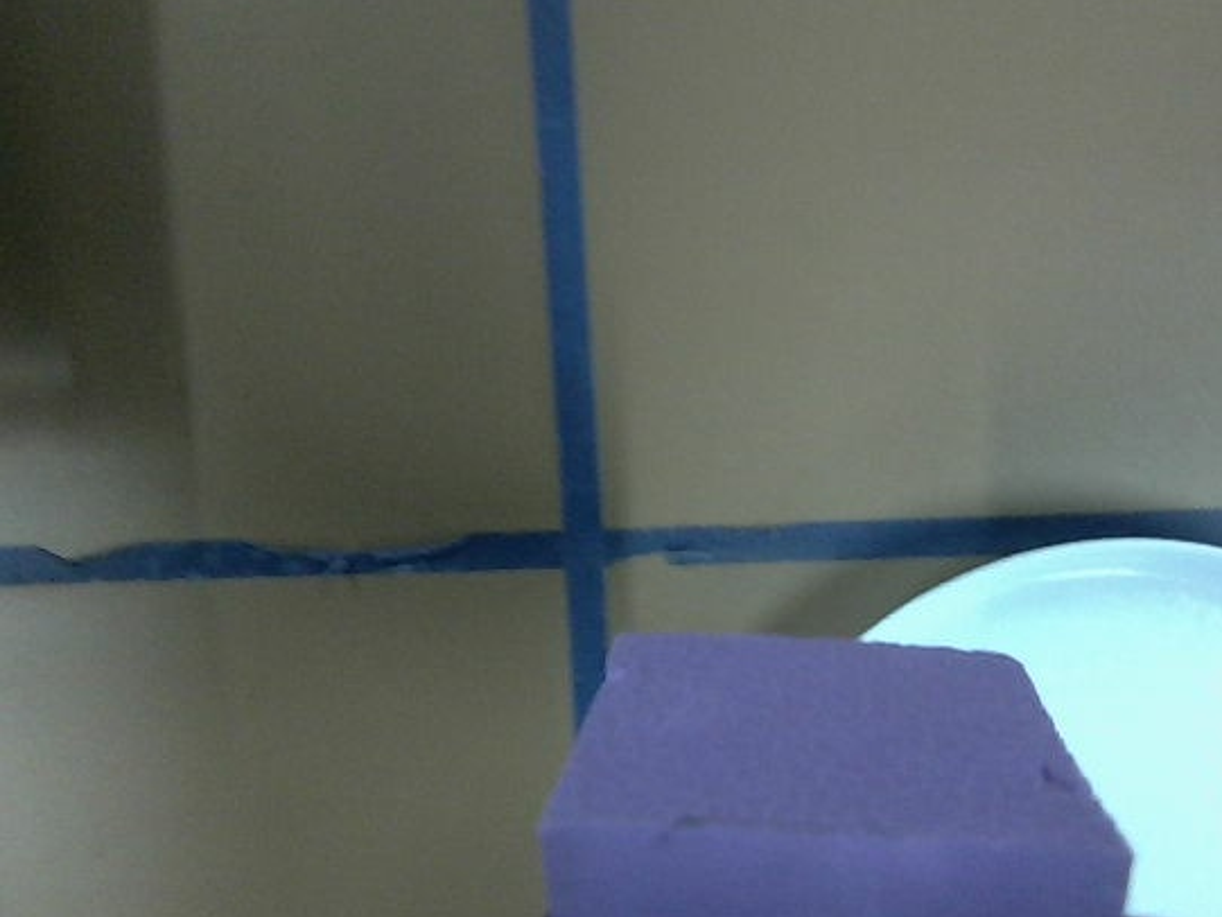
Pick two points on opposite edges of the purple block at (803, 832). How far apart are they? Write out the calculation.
Physical size ~ 6.1 cm
Edges: (540, 832), (1116, 832)
Size in pixels = 1116 - 540 = 576 px
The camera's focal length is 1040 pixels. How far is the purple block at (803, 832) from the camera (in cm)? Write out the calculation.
Distance from the camera = focal length * physical size / size in pixels = 1040 * 6.1 / 576 = 11.0 cm
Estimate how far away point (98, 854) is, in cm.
28.3
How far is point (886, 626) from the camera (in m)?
0.263
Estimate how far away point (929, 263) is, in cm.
25.8
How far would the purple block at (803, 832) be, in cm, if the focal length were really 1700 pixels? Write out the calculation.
Distance from the camera = focal length * physical size / size in pixels = 1700 * 6.1 / 576 = 18.0 cm
